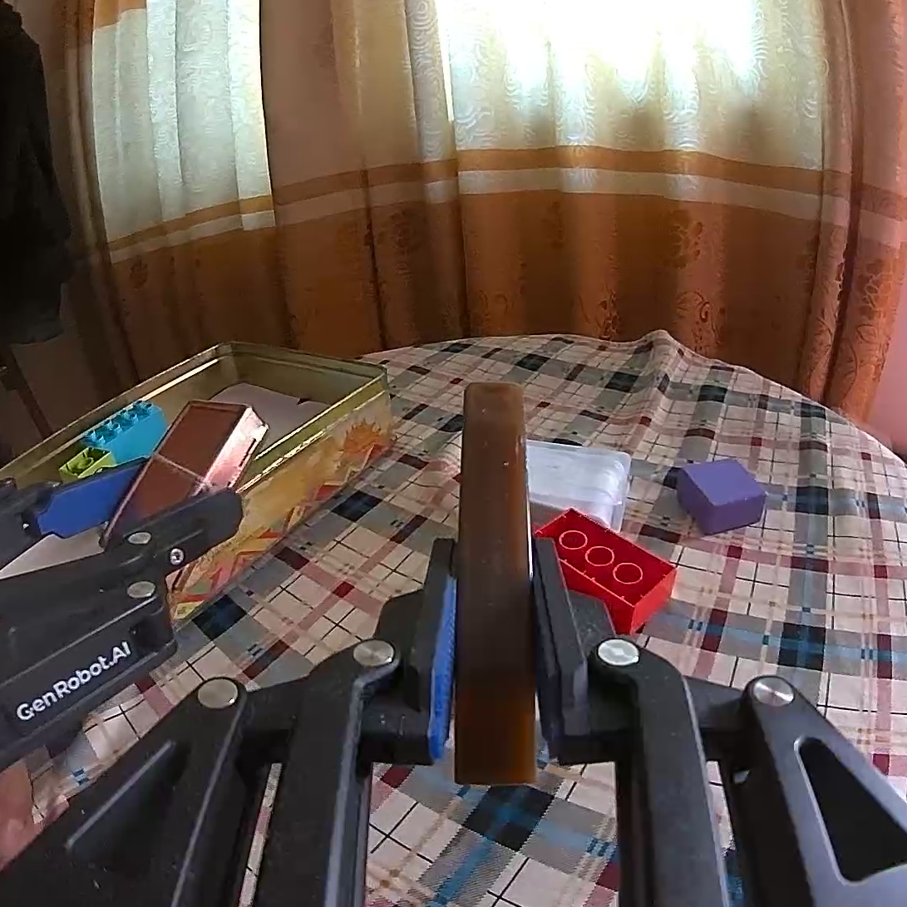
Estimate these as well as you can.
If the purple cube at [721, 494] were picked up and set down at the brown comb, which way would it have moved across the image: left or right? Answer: left
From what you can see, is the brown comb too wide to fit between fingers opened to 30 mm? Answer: No.
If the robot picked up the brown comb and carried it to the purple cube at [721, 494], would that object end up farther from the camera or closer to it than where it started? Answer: farther
